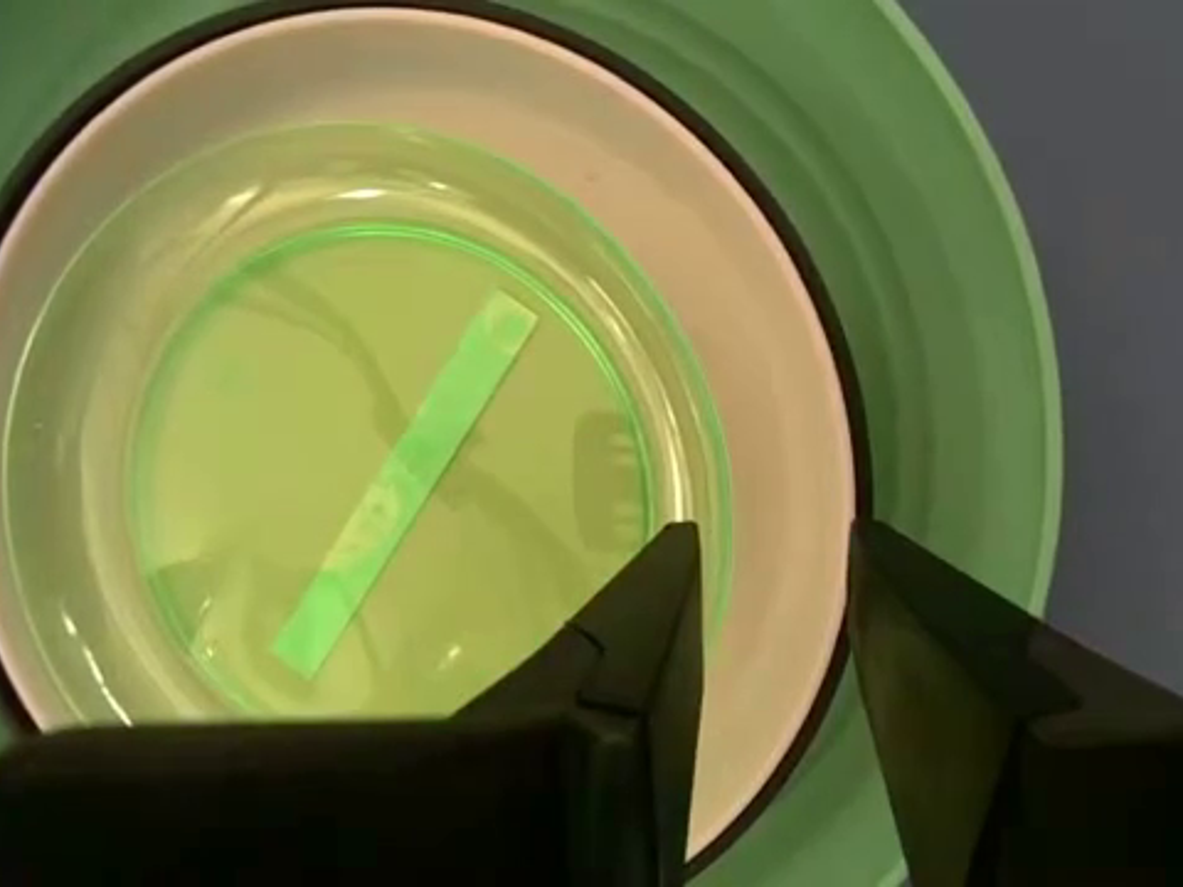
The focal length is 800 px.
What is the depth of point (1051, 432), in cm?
13.7
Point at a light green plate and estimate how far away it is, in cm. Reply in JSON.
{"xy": [952, 247], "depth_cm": 14.1}
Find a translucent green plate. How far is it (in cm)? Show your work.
Location: (398, 469)
Edge pixels: (7, 429), (712, 411)
Size in the image = sqrt((712 - 7)^2 + (429 - 411)^2) = 705 px
Actual size ≈ 14.7 cm
Depth = focal length * actual size / size in the image = 800 * 14.7 / 705 = 16.7 cm
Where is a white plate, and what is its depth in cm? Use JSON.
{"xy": [782, 370], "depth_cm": 14.8}
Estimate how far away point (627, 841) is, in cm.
5.1
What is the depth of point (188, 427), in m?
0.17
